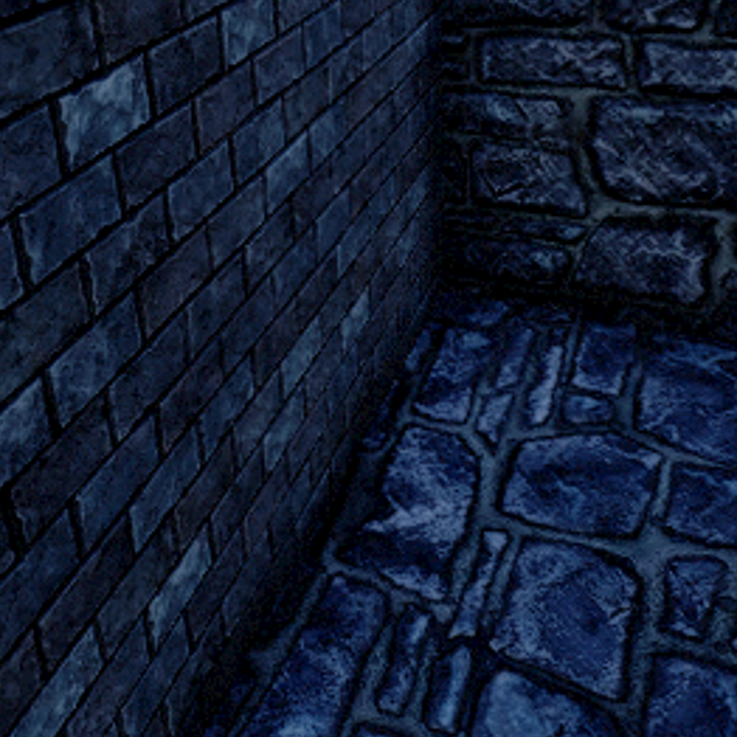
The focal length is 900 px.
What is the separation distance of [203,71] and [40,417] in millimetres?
1012

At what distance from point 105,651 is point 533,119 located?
3295mm

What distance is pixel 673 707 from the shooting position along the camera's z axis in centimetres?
337

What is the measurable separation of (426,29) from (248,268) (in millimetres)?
1998

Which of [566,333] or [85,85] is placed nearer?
[85,85]

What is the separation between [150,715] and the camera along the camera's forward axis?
9.20 ft

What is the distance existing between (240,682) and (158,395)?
1.34 metres

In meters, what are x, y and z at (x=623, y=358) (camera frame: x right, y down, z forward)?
(1.23, -0.10, 4.86)

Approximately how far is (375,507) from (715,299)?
83.3 inches

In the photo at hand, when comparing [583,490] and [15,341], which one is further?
[583,490]

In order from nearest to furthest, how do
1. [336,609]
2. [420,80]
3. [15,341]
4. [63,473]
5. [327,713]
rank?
1. [15,341]
2. [63,473]
3. [327,713]
4. [336,609]
5. [420,80]

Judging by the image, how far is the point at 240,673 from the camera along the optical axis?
340 cm

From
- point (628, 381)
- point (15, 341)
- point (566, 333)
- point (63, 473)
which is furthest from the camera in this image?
point (566, 333)

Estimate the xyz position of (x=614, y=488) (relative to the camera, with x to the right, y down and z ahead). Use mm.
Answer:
(971, 435, 4142)

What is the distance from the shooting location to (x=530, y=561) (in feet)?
12.5

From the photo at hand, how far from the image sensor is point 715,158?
175 inches

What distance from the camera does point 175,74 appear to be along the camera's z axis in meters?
2.18

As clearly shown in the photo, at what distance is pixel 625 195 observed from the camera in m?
4.70

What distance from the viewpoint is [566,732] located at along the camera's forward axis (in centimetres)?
328

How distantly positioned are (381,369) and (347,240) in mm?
939

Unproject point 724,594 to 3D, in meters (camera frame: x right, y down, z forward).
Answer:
(1.22, 0.74, 3.73)

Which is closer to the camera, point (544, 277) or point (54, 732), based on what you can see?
point (54, 732)

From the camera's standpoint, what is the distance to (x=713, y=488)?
4.15 meters
